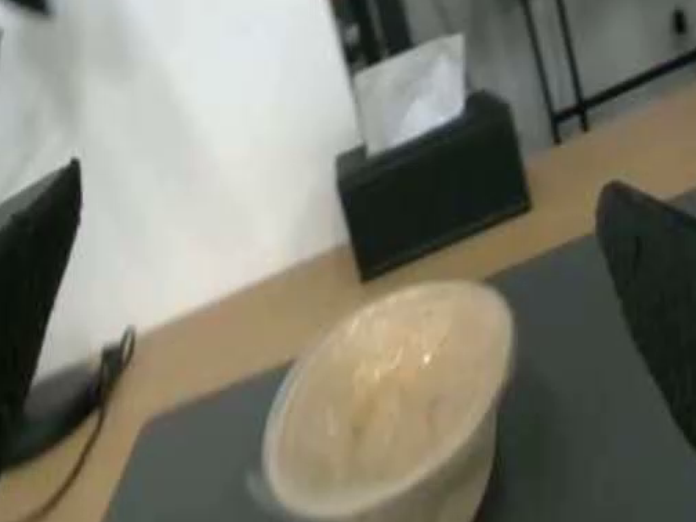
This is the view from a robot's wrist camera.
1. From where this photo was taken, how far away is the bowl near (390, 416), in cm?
45.9 centimeters
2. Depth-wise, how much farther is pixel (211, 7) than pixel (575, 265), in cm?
23.2 centimeters
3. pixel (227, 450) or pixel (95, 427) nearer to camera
pixel (227, 450)
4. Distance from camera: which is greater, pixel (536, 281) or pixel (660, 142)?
pixel (660, 142)
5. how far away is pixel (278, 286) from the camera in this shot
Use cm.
84.4 centimeters
